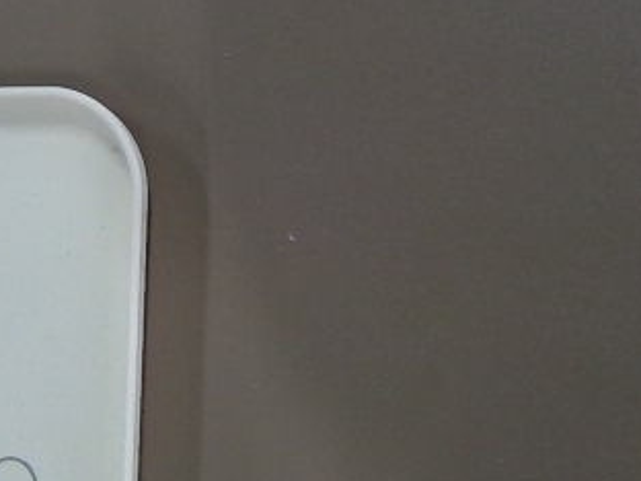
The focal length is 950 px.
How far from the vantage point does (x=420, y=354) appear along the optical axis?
0.933 feet

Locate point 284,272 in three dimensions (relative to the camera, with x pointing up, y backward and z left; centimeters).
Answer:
(-1.0, -29.5, 1.1)

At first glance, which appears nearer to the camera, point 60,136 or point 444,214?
point 444,214

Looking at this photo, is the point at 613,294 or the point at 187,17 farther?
the point at 187,17

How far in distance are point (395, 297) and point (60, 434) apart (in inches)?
4.74

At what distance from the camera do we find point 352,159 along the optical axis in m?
0.29

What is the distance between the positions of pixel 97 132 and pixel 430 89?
10.9cm

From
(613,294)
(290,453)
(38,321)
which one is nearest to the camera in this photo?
(613,294)

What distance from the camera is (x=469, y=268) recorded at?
0.919 feet

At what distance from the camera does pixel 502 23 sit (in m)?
0.28

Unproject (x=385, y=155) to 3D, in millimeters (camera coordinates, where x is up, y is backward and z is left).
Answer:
(26, -287, -20)

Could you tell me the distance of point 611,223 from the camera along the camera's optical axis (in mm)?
270

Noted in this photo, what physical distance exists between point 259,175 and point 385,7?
65 mm

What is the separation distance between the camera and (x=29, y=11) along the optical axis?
0.32 m

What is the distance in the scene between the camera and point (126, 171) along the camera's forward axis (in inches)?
12.10

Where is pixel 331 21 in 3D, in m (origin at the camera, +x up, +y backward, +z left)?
(0.068, -0.291, -0.004)

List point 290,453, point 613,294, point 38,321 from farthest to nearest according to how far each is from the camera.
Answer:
1. point 38,321
2. point 290,453
3. point 613,294

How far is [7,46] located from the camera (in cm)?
32.1

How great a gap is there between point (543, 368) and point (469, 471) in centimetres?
3.7

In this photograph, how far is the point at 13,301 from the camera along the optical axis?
1.046 ft

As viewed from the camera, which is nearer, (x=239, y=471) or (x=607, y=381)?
(x=607, y=381)

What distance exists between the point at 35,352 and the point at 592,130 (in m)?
0.19

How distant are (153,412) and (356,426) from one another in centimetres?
6.7
